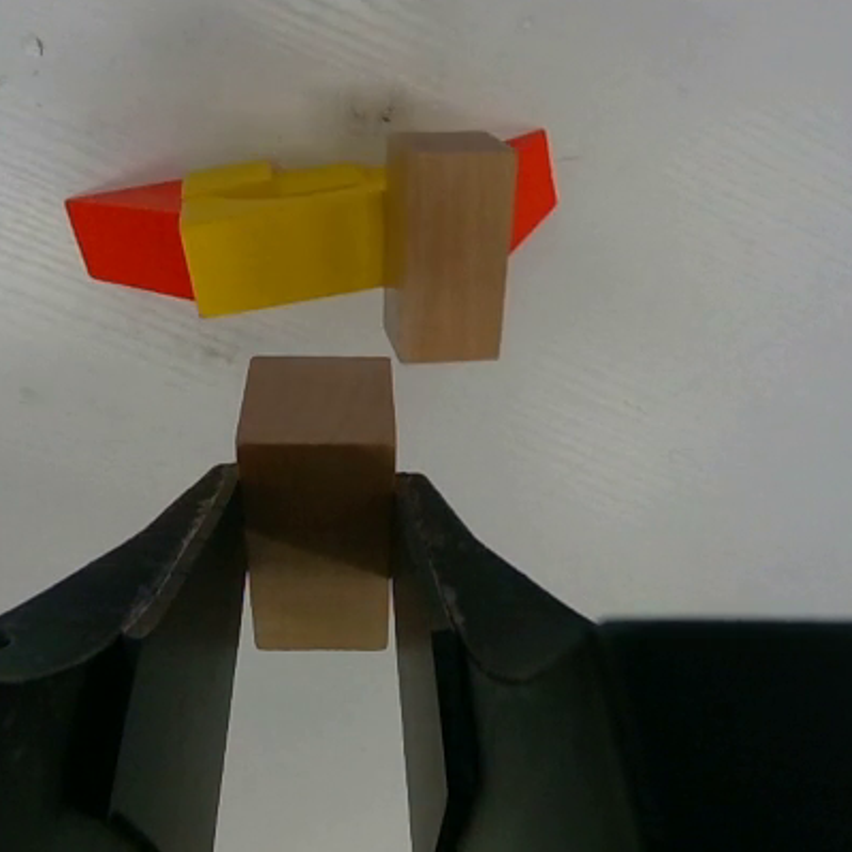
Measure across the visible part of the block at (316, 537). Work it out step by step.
Physical size ≈ 5.3 cm
Edge pixels: (316, 359), (316, 648)
Size in pixels = 648 − 359 = 289 px
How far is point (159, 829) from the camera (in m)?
0.080
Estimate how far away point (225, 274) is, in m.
0.205
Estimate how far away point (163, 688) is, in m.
0.079
